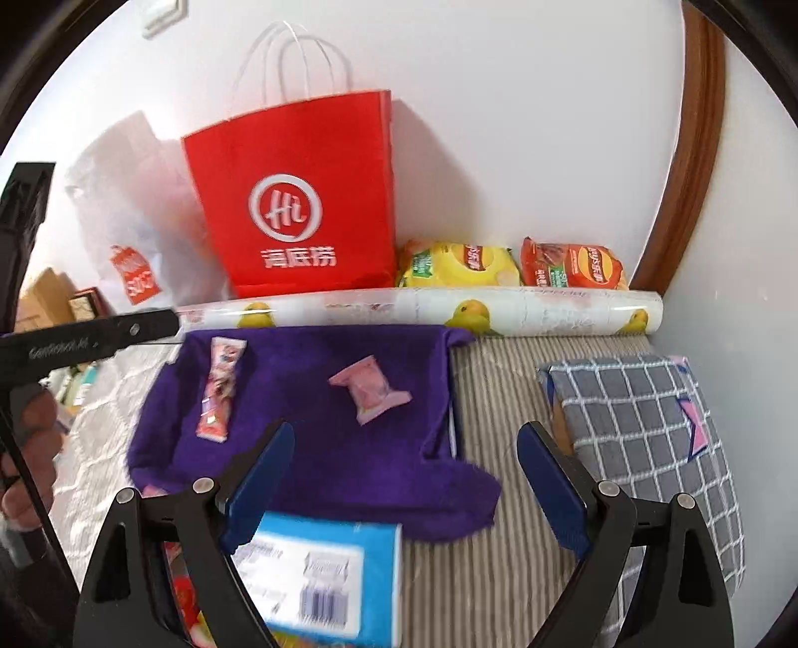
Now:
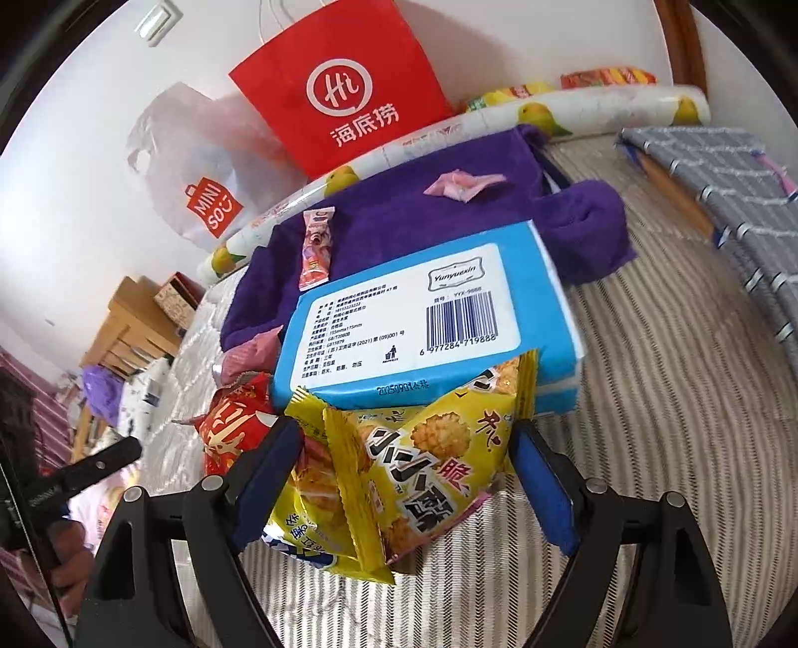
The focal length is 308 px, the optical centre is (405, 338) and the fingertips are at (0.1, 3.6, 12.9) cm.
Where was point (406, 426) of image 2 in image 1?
out of view
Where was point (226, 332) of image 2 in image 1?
[131, 463]
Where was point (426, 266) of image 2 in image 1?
[307, 545]
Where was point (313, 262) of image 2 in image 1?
[213, 416]
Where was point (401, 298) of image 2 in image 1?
[284, 567]
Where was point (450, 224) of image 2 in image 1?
[342, 441]
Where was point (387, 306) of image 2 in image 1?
[274, 569]
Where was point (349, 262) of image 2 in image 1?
[247, 432]
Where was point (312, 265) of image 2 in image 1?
[211, 419]
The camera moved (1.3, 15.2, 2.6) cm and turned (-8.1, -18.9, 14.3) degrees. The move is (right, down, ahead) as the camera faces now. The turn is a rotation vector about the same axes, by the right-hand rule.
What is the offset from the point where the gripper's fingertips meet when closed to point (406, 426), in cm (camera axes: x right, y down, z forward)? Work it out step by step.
Match in image 1: out of view, so can't triangulate
Estimated depth ~ 9.8 cm
Right of the camera = (x - centre x) * depth / focal length = (406 - 405) * 9.8 / 308 = 0.0 cm
Down from the camera = (y - centre y) * depth / focal length = (426 - 338) * 9.8 / 308 = 2.8 cm
From the fingertips = (right, down, depth) - fingertips = (0.0, 2.8, 9.8) - (0.1, 3.6, 12.9) = (-0.1, -0.8, -3.1) cm
Would the fingertips close on that exact spot? maybe
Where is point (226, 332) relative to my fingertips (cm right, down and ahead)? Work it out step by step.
Match in image 1: (131, 463)
Lens distortion: too large to triangulate
Estimated depth ~ 26.2 cm
Right of the camera ~ -17.3 cm
Down from the camera ~ -0.6 cm
From the fingertips = (right, down, depth) - fingertips = (-17.3, -0.6, 26.2) - (0.1, 3.6, 12.9) = (-17.4, -4.2, 13.3) cm
Would the fingertips close on that exact spot? no
